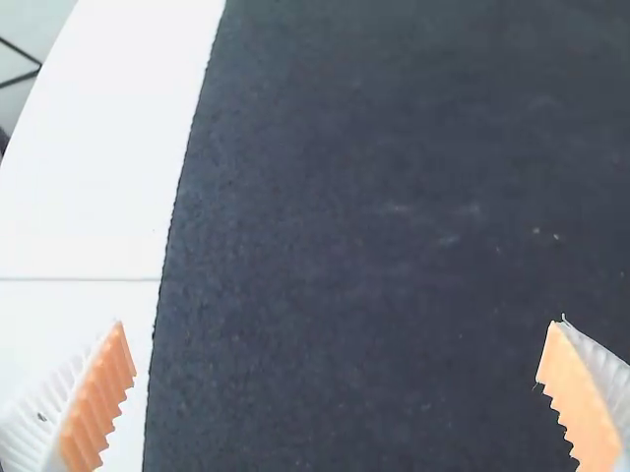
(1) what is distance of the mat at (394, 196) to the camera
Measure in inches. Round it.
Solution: 16 in.
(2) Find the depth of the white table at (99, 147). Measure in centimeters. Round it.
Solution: 49 cm.
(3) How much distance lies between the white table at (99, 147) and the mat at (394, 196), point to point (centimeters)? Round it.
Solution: 30 cm.
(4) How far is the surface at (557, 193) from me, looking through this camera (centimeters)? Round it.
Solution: 41 cm.
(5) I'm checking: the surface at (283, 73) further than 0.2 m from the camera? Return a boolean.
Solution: True
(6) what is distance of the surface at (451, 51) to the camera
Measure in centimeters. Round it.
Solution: 48 cm.
